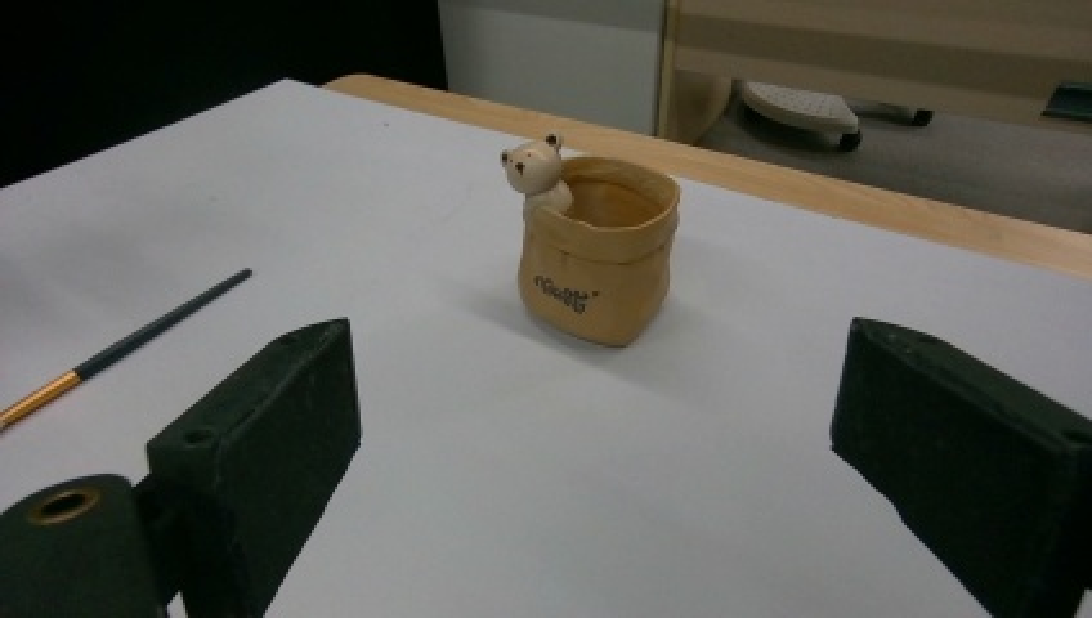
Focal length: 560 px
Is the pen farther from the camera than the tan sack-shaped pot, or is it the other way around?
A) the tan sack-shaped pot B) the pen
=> B
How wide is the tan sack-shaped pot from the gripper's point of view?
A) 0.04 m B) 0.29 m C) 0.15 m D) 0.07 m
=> D
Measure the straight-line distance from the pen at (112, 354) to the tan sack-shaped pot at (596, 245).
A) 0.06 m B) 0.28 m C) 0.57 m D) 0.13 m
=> B
